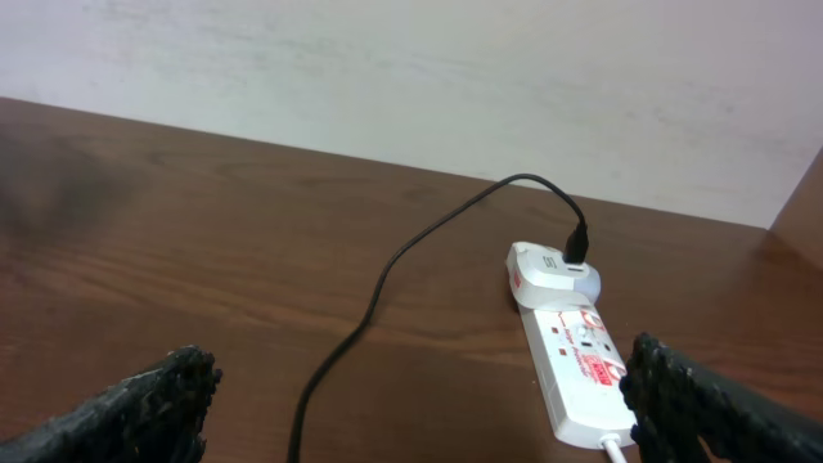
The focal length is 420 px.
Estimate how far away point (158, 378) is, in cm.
7.7
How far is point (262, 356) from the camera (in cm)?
29.1
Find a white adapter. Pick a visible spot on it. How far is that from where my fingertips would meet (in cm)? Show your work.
Where the fingertips would meet: at (406, 383), depth ≈ 9.5 cm
White adapter: at (556, 287), depth ≈ 33.6 cm
Ahead = object depth - fingertip depth = 33.6 - 9.5 = 24.1 cm
Right of the fingertips ≈ 12.0 cm
Down from the fingertips ≈ 1.2 cm
Total distance = sqrt(ahead^2 + right^2 + down^2) = sqrt(24.1^2 + 12.0^2 + 1.2^2) = 26.9 cm
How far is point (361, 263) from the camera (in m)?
0.401
